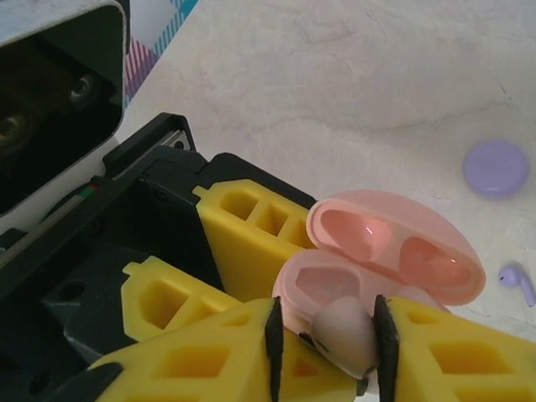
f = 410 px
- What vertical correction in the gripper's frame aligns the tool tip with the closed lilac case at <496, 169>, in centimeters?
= 7.2 down
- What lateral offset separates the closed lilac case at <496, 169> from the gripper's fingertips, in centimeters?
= 13.7 right
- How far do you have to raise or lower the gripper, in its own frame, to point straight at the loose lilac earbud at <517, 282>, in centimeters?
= 13.7 down
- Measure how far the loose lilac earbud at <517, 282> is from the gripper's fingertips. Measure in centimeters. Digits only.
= 25.6
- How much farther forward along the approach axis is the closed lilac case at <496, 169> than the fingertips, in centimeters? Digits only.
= 22.1
